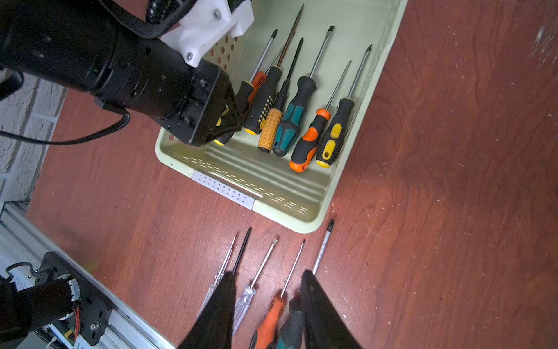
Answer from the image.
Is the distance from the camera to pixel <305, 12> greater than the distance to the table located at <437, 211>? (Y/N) Y
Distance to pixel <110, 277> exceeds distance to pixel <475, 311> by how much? 14.5 cm
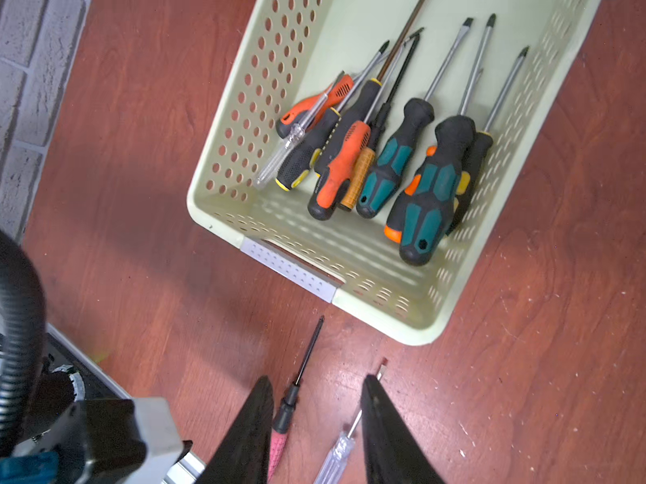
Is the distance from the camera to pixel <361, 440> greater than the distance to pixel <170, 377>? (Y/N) N
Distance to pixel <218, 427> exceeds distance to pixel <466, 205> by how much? 9.1 cm
